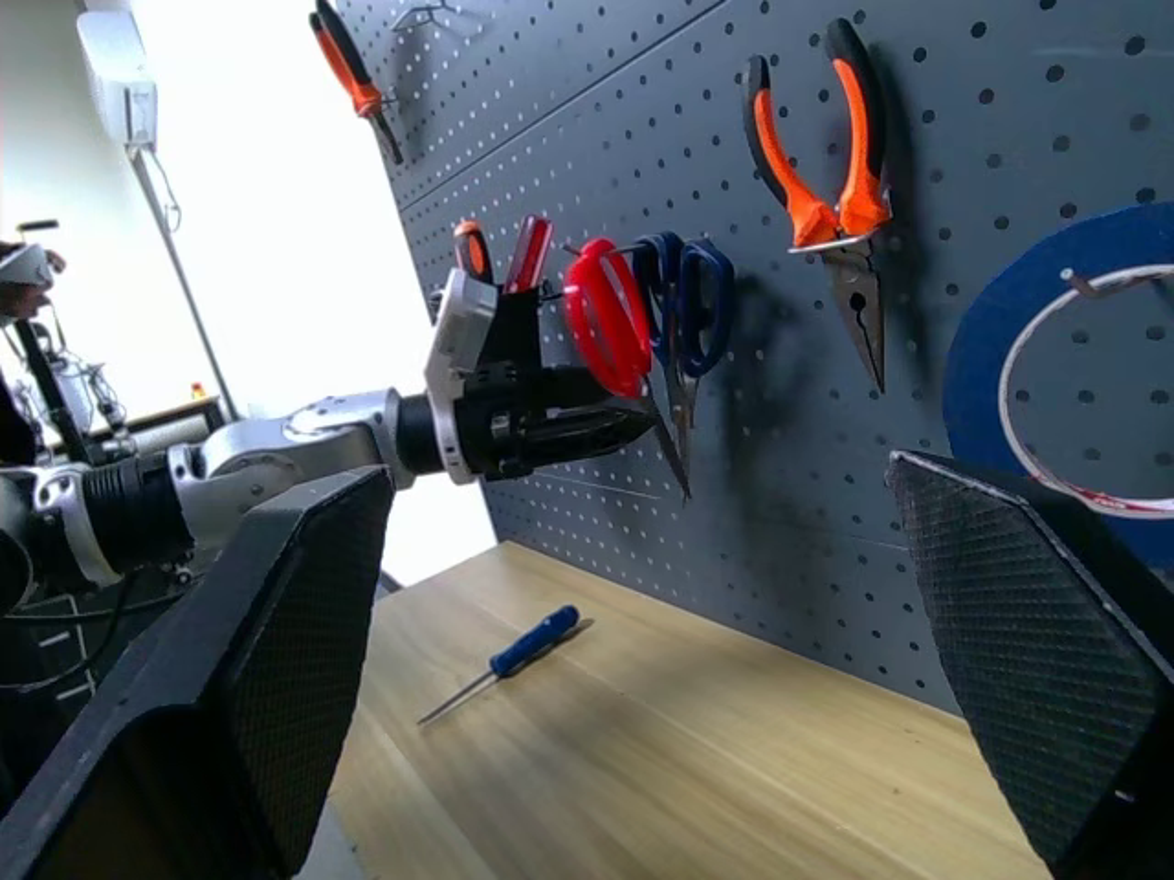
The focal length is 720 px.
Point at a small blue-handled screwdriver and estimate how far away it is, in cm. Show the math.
Pixel: (503, 664)
Endpoints: (421, 724), (576, 612)
Size in the image = √((576 − 421)² + (724 − 612)²) = 191 px
Physical size ≈ 14.8 cm
Distance from the camera = focal length × physical size ÷ size in the image = 720 × 14.8 ÷ 191 = 55.8 cm
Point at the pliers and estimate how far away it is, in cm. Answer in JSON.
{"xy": [837, 233], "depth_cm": 31.5}
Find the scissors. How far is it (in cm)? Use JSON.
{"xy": [600, 294], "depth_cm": 38.2}
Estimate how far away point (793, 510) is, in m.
0.434
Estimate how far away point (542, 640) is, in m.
0.584
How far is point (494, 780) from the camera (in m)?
0.463
